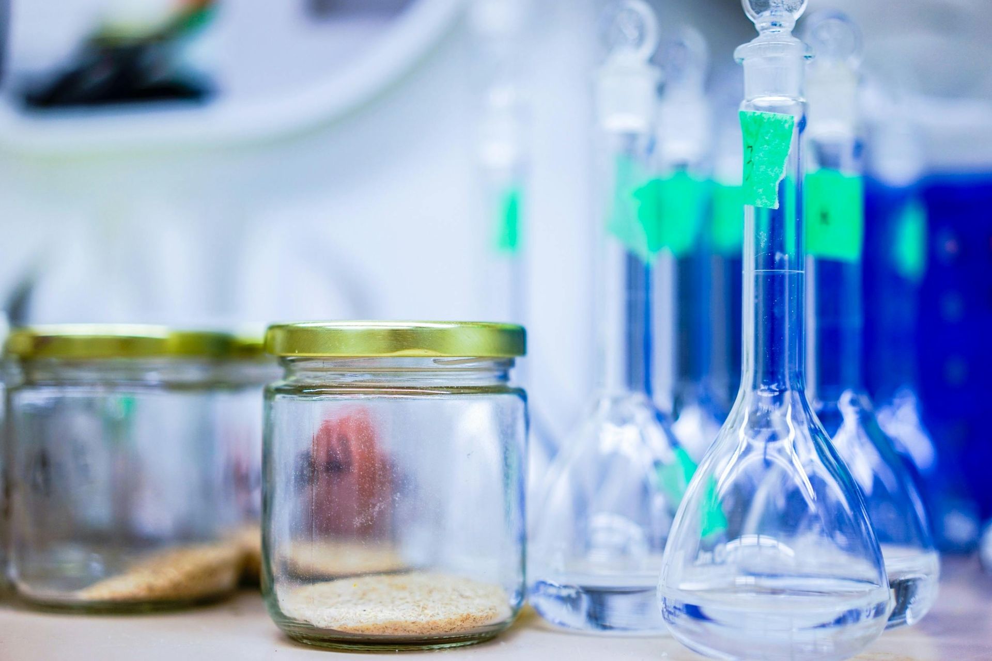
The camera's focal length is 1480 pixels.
point 343,553 camera distance (centimeters): 46
the glass jar with gold lid at 393,483 camera distance (centimeters): 46
the tan powder inside jar at 398,603 camera distance (centimeters): 45
point 700,301 camera distance (centimeters): 61
the gold metal jar lid at 396,339 camera distance (centimeters): 46
